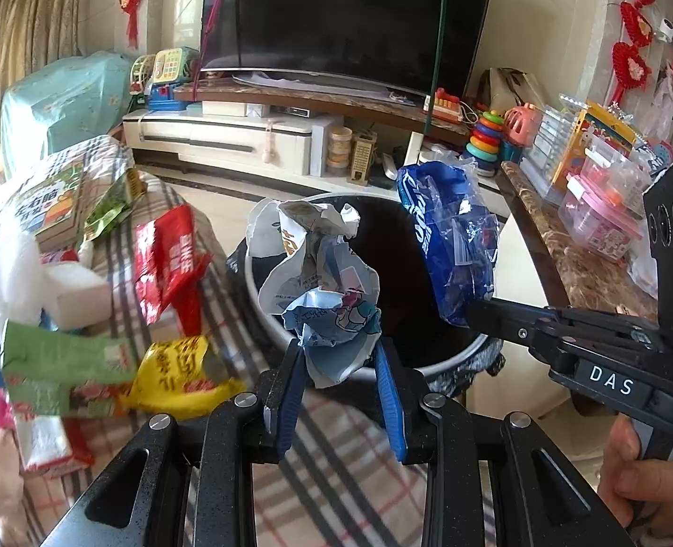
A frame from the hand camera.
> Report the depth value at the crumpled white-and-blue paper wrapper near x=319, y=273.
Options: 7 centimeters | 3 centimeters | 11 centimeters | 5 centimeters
11 centimeters
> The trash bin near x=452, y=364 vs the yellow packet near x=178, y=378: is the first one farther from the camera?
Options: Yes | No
Yes
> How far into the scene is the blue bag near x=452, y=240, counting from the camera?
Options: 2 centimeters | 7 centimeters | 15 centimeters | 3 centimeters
15 centimeters
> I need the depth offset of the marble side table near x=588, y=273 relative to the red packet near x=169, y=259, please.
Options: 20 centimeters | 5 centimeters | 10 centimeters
20 centimeters
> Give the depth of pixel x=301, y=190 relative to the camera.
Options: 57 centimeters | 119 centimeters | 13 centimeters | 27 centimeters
119 centimeters
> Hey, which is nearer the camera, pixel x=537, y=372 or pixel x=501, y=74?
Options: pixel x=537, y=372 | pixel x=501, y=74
pixel x=537, y=372
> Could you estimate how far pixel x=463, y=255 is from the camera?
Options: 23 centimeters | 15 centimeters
15 centimeters
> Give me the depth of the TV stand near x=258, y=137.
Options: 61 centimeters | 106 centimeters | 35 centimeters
106 centimeters
